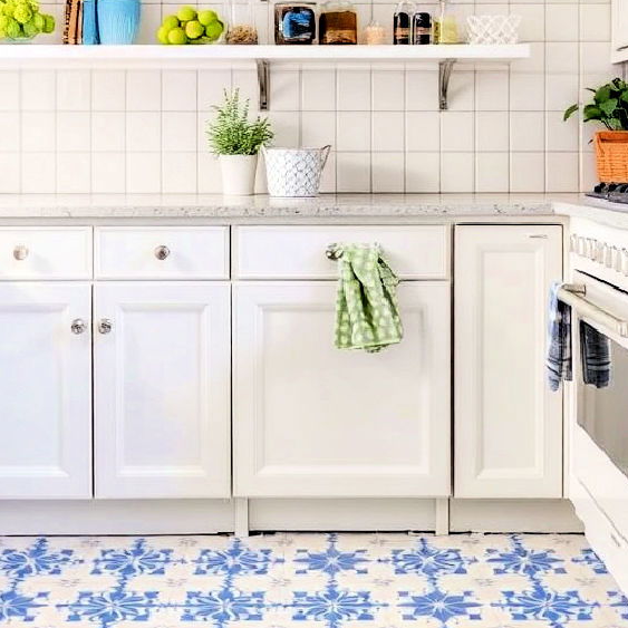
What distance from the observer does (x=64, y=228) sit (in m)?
2.78

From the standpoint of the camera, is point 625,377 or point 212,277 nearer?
point 625,377

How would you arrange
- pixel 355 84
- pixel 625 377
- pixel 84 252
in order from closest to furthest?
pixel 625 377
pixel 84 252
pixel 355 84

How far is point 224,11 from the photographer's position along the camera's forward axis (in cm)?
326

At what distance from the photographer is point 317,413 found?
283 centimetres

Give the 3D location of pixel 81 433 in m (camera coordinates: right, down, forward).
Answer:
(-0.62, 0.32, 2.85)

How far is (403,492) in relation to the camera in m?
2.87

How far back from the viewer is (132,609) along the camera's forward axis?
2487mm

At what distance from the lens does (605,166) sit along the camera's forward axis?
3.12 metres

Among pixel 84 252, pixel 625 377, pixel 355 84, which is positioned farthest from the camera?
pixel 355 84

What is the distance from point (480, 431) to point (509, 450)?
0.09m

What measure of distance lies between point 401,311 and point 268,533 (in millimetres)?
730

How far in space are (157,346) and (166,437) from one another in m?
0.25

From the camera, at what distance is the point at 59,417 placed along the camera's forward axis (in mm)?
2855

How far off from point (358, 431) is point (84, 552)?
0.80 meters

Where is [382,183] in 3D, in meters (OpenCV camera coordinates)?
(0.22, -0.42, 3.33)

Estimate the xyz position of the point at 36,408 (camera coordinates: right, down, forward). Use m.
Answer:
(-0.75, 0.25, 2.85)

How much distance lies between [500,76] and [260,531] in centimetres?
158

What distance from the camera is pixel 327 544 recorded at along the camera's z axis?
288 centimetres

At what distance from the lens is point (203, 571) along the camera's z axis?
2.71 meters

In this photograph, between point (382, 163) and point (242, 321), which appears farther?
point (382, 163)

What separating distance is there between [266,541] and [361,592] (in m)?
0.43
